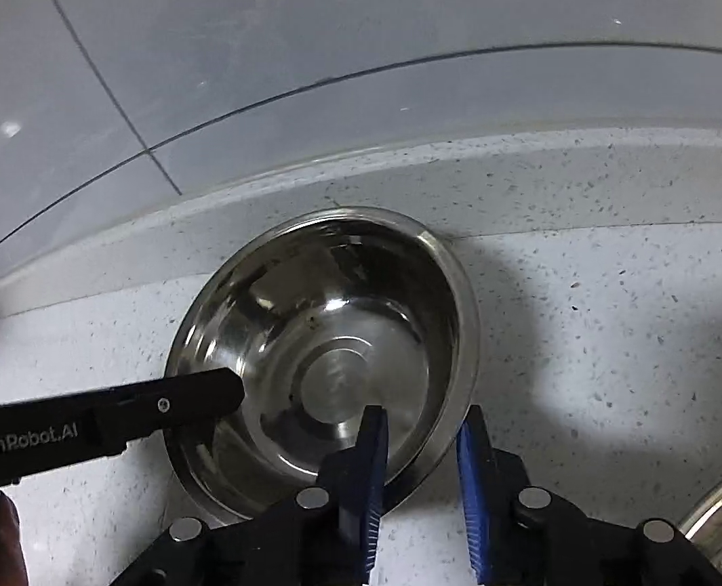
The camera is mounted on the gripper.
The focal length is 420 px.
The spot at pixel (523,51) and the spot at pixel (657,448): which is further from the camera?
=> the spot at pixel (523,51)
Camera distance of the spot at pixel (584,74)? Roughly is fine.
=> around 13 cm
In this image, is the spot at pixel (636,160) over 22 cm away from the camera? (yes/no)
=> no
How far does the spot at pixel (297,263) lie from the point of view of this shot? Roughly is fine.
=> around 19 cm
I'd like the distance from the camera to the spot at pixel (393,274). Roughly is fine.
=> around 17 cm
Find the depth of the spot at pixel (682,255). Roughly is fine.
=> around 15 cm
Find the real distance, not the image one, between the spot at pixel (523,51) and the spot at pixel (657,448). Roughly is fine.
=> around 16 cm
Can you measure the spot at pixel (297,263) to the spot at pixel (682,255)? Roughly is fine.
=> around 18 cm
